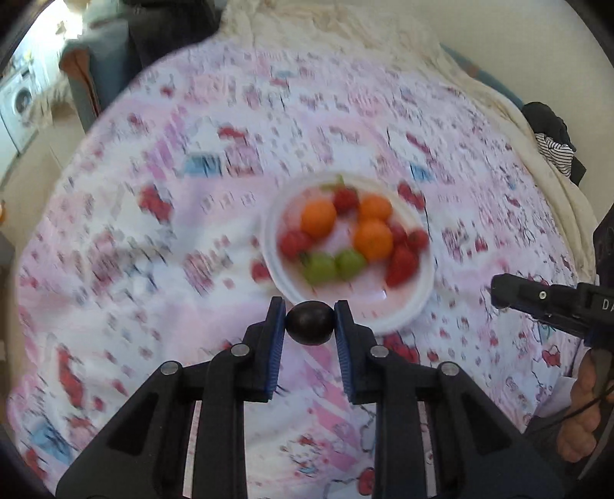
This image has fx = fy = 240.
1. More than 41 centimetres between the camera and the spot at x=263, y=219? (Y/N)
N.
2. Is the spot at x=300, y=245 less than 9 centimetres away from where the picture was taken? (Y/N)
N.
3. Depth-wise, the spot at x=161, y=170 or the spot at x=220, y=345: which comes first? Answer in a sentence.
Between the spot at x=220, y=345 and the spot at x=161, y=170, the nearer to the camera turns out to be the spot at x=220, y=345.
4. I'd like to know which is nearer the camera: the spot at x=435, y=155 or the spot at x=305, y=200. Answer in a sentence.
Of the spot at x=435, y=155 and the spot at x=305, y=200, the camera is closer to the spot at x=305, y=200.
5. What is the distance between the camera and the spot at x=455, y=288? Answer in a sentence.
By my estimate, the spot at x=455, y=288 is 25.1 centimetres from the camera.
